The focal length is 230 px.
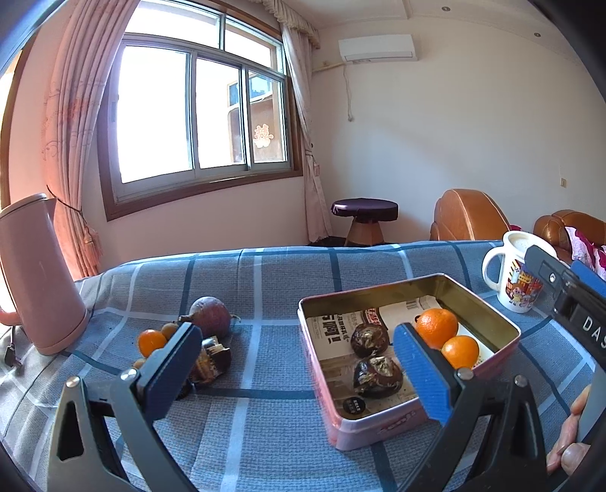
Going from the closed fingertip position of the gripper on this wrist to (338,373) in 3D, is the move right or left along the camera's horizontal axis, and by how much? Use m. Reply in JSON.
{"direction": "right", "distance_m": 0.040}

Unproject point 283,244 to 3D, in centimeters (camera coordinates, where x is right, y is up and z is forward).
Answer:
(-12.0, 13.0, 211.5)

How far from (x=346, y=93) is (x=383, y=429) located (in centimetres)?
268.1

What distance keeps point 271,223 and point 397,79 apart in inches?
78.09

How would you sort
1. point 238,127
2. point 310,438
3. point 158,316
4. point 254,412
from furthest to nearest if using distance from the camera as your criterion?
point 238,127 > point 158,316 > point 254,412 > point 310,438

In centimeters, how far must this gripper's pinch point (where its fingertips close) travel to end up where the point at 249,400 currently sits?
10.5

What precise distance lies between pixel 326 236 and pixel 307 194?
0.508 m

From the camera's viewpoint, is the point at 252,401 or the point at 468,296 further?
the point at 468,296

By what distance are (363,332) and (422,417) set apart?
10.6 cm

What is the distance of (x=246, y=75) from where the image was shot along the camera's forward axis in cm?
139.6

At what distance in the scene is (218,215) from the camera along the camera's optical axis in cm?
142.5

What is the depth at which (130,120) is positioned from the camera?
819mm

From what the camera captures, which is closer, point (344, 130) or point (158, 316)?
point (158, 316)

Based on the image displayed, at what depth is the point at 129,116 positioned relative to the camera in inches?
31.68

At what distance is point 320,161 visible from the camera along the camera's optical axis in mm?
2395

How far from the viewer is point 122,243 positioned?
879 mm

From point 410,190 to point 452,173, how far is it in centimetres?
50.7

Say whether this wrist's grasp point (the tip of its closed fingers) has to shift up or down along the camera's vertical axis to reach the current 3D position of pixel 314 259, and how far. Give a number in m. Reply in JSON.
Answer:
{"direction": "up", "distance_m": 0.035}

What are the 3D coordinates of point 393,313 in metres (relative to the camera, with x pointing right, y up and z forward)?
(0.121, -0.068, 0.265)

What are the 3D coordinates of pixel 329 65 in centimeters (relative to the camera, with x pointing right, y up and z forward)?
(36.3, 212.7, 186.4)

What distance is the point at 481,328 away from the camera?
0.203 m

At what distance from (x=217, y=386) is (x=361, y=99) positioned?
2609 mm

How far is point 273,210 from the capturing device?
6.329 feet

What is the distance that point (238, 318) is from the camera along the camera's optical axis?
27.8 centimetres

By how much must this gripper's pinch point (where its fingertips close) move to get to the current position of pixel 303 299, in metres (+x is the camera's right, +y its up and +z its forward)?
(0.007, -0.008, 0.107)

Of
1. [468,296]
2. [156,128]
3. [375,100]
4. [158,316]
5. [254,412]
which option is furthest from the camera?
[375,100]

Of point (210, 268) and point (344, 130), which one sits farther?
point (344, 130)
